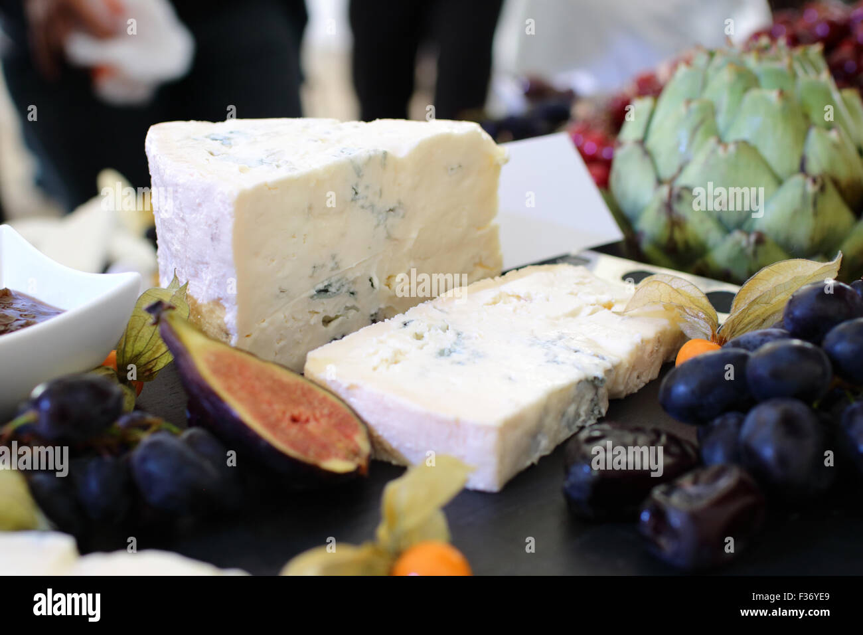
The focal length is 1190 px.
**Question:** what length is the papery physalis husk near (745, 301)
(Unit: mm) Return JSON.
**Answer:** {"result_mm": 56}

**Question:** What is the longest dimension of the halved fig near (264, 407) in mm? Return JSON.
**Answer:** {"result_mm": 62}

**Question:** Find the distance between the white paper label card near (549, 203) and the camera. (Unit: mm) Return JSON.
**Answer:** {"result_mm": 431}

